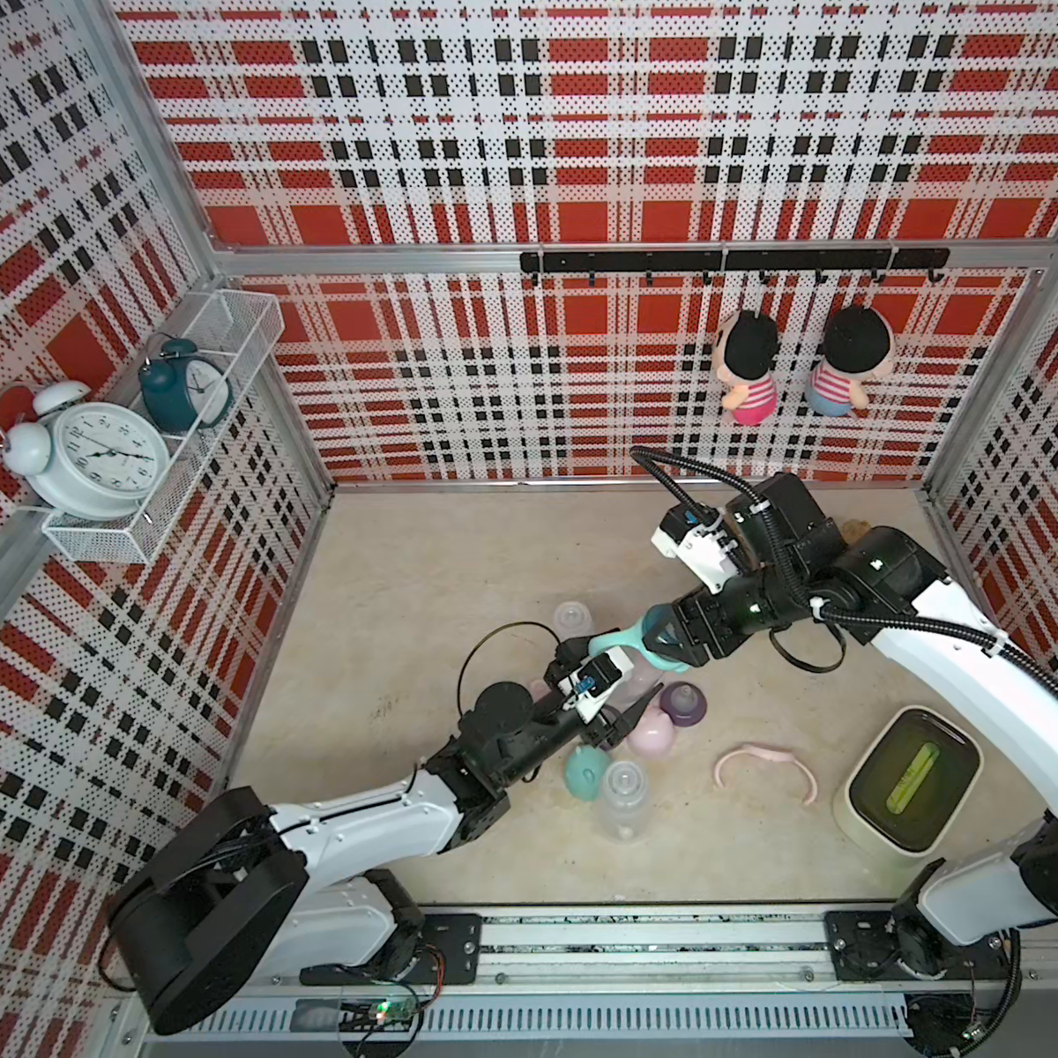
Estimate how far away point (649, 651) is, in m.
0.684
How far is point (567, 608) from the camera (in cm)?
88.9
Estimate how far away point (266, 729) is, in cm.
93.5
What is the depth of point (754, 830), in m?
0.849
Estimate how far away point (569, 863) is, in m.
0.818
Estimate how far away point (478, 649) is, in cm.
58.5
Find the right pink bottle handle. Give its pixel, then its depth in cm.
(766, 753), 84.9 cm
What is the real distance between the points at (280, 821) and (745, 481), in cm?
43.8
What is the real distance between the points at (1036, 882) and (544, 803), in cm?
56.5
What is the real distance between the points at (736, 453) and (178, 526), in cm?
93.1
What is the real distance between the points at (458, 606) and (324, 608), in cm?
22.7
